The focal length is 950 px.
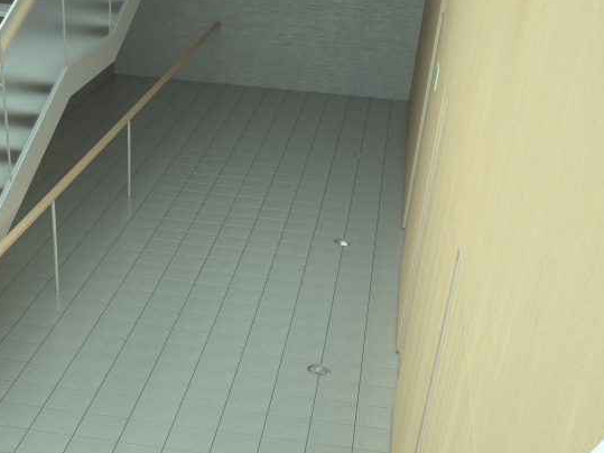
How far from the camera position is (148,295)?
882 cm

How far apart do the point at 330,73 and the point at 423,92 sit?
17.7ft

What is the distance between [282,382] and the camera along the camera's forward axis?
748cm

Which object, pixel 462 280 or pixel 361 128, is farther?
pixel 361 128

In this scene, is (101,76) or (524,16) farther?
(101,76)

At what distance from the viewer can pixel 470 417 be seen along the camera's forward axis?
308 centimetres

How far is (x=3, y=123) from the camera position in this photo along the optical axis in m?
7.59

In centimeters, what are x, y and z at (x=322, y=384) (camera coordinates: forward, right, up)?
(752, 18, -117)

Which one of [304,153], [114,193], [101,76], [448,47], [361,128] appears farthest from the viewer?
[101,76]

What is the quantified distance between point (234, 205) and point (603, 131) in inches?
368

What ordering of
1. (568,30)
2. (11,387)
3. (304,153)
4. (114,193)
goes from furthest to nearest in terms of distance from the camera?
(304,153) > (114,193) > (11,387) > (568,30)

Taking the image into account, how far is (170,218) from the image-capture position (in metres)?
10.8

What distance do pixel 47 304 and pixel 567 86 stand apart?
6.60 m

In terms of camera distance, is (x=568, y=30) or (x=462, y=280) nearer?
(x=568, y=30)

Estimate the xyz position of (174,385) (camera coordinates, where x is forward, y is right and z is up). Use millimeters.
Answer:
(7288, -957, -1139)

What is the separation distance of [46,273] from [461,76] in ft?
15.0

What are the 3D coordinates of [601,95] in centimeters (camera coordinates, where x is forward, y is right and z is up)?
(215, 58, 23)

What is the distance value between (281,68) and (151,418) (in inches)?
413

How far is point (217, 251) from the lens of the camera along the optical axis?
392 inches

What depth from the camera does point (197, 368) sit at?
24.9 ft

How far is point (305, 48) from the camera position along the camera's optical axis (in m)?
16.5

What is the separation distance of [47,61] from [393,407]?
4061mm

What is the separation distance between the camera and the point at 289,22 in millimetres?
16402
